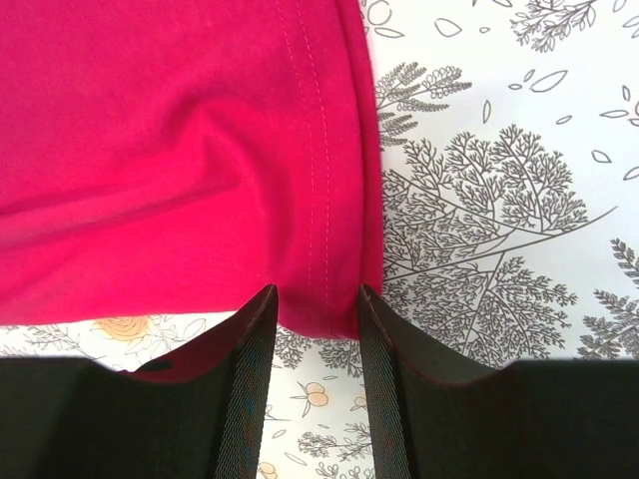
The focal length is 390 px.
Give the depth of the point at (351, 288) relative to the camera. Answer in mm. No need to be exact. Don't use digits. One hundred sixty-three millimetres
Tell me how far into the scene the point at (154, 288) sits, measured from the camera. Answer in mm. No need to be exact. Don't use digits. One hundred ninety-six millimetres
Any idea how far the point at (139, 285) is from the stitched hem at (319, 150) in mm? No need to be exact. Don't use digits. One hundred sixteen millimetres
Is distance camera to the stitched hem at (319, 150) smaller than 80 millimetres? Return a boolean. False
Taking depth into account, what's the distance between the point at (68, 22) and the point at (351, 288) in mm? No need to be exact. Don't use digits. One hundred sixty-four millimetres
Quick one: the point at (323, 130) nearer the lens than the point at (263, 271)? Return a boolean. True
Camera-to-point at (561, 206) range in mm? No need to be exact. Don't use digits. One hundred forty-two millimetres
